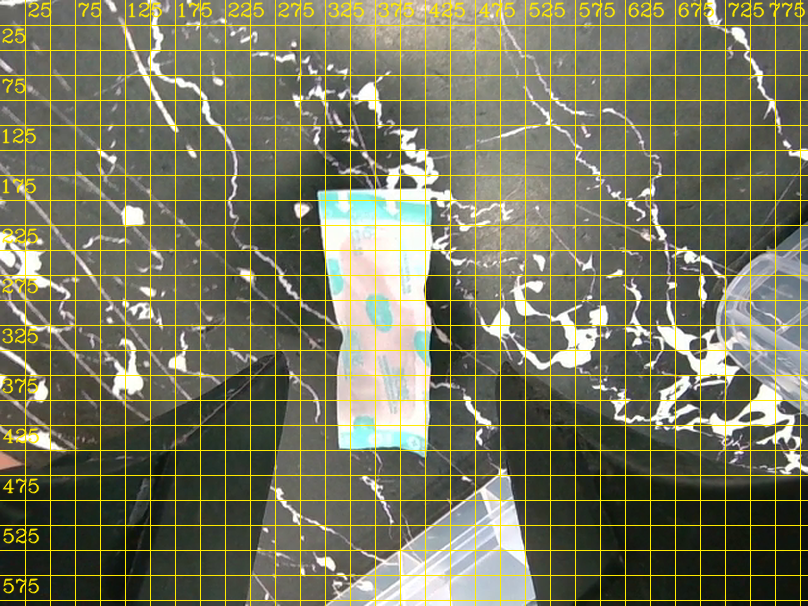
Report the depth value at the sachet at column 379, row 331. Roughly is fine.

Approx. 6 inches.

